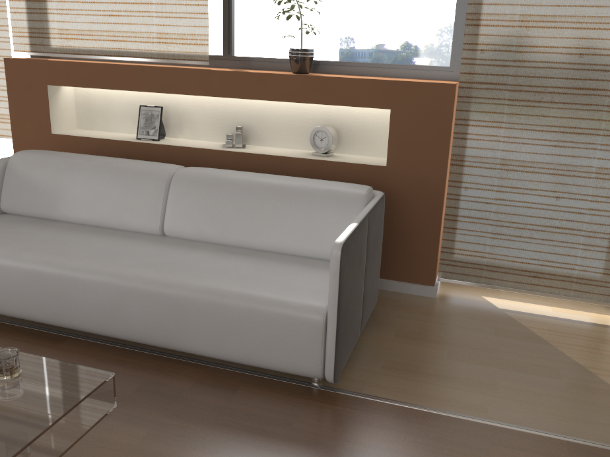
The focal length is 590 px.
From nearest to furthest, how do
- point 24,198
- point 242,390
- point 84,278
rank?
point 242,390 < point 84,278 < point 24,198

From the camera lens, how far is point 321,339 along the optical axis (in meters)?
2.31

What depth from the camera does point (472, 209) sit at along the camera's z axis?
10.7ft

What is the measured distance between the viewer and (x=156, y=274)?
255cm

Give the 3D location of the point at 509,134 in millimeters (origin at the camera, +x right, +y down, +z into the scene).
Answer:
(1086, -500, 3077)

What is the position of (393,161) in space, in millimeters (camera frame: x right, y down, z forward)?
(488, -373, 3229)

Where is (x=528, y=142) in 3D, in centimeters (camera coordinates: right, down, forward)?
(118, -45, 306)

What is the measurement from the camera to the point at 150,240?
301cm

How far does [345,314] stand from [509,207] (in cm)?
135

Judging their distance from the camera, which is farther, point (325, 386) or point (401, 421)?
point (325, 386)

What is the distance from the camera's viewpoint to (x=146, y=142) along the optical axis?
3688 mm

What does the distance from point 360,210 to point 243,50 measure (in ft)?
4.99

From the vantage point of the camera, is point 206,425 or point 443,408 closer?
point 206,425

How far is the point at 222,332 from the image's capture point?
244cm

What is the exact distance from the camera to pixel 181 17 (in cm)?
347

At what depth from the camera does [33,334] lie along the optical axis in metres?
2.80

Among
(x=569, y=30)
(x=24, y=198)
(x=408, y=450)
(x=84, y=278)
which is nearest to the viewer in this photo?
(x=408, y=450)

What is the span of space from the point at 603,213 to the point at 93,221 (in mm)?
2710

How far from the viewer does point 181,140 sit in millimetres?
3810

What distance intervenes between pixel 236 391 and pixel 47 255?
110 centimetres

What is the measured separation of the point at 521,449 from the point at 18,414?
1676 mm

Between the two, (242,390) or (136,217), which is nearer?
(242,390)

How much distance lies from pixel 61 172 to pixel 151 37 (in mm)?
996
